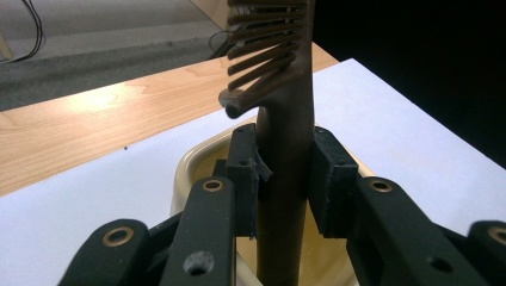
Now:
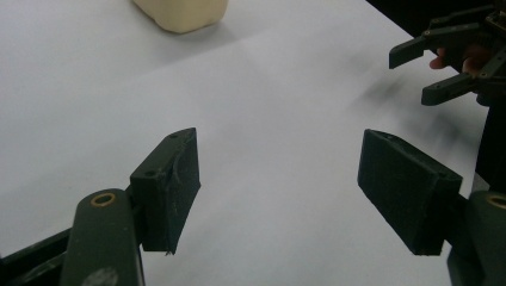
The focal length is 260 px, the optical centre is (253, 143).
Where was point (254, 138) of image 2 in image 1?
out of view
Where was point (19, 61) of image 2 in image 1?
out of view
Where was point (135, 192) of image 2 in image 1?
on the gripper
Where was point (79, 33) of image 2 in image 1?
out of view
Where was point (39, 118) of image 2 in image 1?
out of view
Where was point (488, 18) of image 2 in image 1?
out of view
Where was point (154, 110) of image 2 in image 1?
out of view
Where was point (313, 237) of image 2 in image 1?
out of view
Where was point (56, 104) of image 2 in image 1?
out of view
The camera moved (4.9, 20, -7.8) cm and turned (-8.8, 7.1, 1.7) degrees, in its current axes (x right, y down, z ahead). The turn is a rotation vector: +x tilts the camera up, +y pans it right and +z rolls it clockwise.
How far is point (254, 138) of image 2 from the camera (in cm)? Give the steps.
In image 1: out of view, so can't triangulate
Depth ≈ 21.9 cm
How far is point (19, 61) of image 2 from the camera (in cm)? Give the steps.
In image 1: out of view, so can't triangulate
Depth ≈ 18.1 cm
